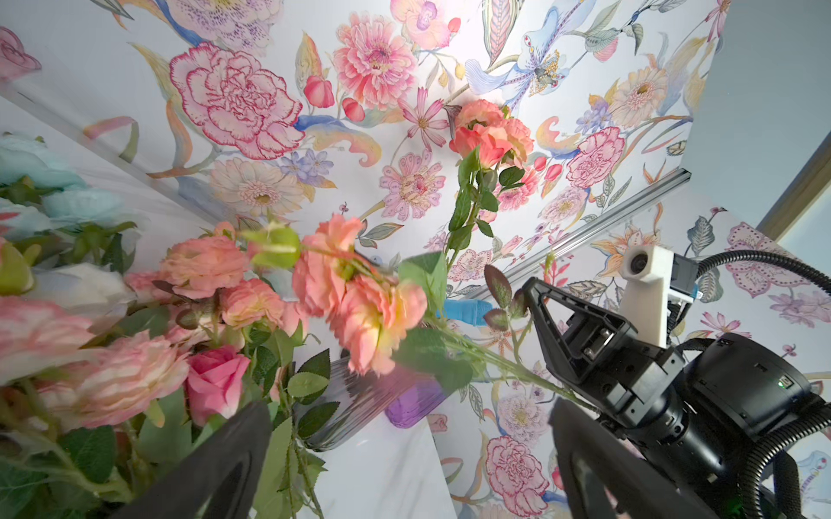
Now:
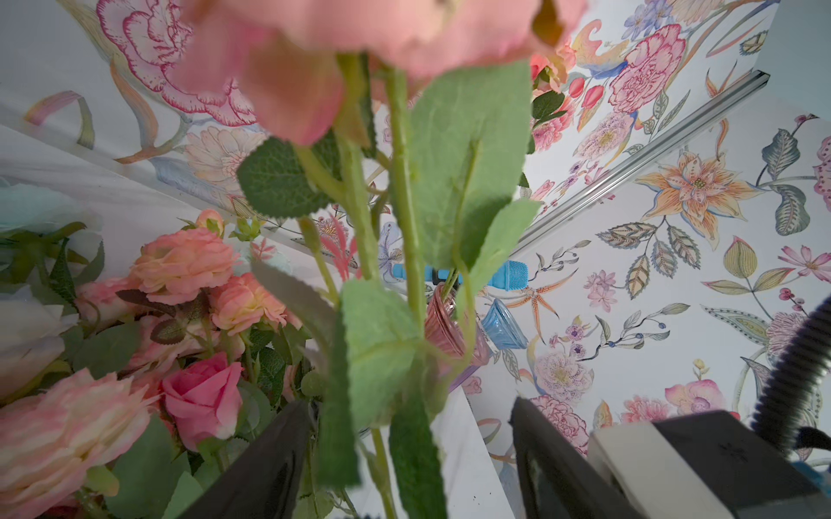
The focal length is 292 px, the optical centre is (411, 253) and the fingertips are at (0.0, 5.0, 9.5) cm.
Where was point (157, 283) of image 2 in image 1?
[183, 277]
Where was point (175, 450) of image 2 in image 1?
[185, 417]
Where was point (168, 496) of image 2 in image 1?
[177, 451]
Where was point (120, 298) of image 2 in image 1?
[155, 286]
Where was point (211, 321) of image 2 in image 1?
[220, 316]
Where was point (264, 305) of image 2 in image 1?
[265, 307]
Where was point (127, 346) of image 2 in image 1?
[158, 324]
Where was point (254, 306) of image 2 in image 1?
[257, 307]
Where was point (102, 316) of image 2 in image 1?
[138, 299]
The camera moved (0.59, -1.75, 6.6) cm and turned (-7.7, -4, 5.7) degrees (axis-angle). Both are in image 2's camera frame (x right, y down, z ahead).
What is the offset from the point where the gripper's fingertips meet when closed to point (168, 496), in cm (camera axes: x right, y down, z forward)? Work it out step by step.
Match in image 1: (177, 451)
Lens distortion: small
With the camera's turn undone = (177, 451) rotated by (7.7, 4, -5.7) degrees = (241, 409)
Disparity in y = 409 − 496 = -87 px
Pixels from centre = 409 − 253 = 156 px
Depth = (focal length × move down − pixels from centre × move ahead) / disparity = (292 × (-1.75) − 156 × 6.6) / (-87) = (-511 − 1029.6) / (-87) = -1540.6 / (-87) = 17.7 cm
Right of the camera ≈ -14.8 cm
Down from the camera ≈ 13.9 cm
Offset = (right, down, depth) − fingertips = (-14.8, 13.9, 17.7) − (0.0, 5.0, 9.5) = (-14.8, 8.9, 8.2) cm
Between the fingers? no
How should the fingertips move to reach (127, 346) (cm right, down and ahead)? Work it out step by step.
Match in image 1: (158, 324)
Lens distortion: small
With the camera's turn undone = (158, 324) rotated by (7.7, 4, -5.7) degrees = (203, 303)
Disparity in x = 203 − 127 = 76 px
Pixels from centre = 203 − 411 = -208 px
Depth = (focal length × move right − pixels from centre × move ahead) / disparity = (292 × 0.59 − (-208) × 6.6) / 76 = (172.28 − (-1372.8)) / 76 = 1545.08 / 76 = 20.3 cm
Right of the camera ≈ -19.8 cm
Down from the camera ≈ 6.1 cm
Offset = (right, down, depth) − fingertips = (-19.8, 6.1, 20.3) − (0.0, 5.0, 9.5) = (-19.8, 1.1, 10.8) cm
Between the fingers? no
